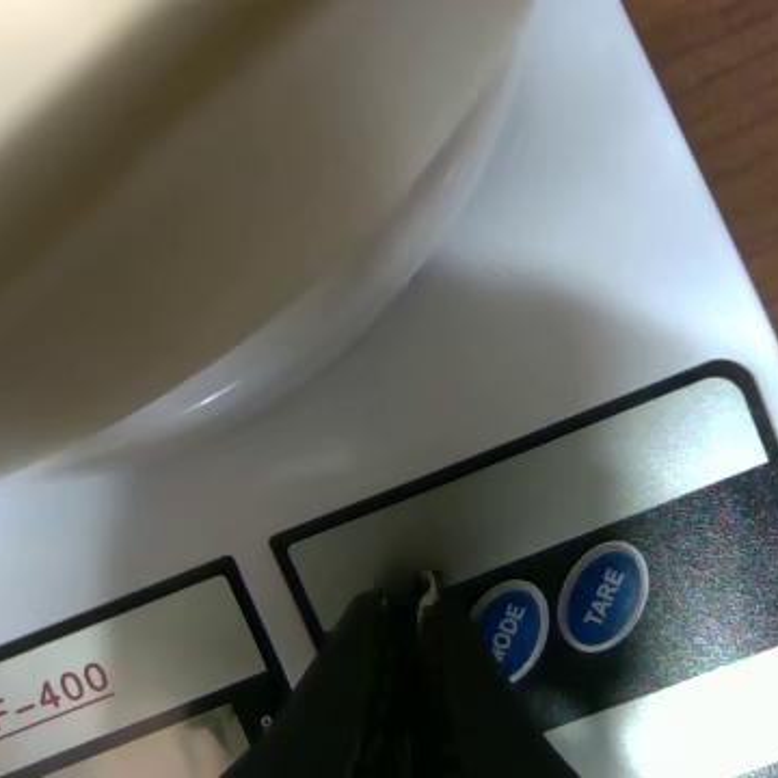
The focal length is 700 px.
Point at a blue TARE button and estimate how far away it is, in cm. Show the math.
Location: (604, 597)
Edge pixels: (585, 652), (621, 543)
Apparent size = sqrt((621 - 585)^2 + (652 - 543)^2) = 115 px
Real size ≈ 1.6 cm
Distance = focal length * real size / apparent size = 700 * 1.6 / 115 = 9.7 cm
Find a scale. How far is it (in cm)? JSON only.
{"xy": [550, 444], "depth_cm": 9.4}
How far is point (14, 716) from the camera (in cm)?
9.8
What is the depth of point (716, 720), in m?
0.10
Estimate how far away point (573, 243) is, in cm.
9.4
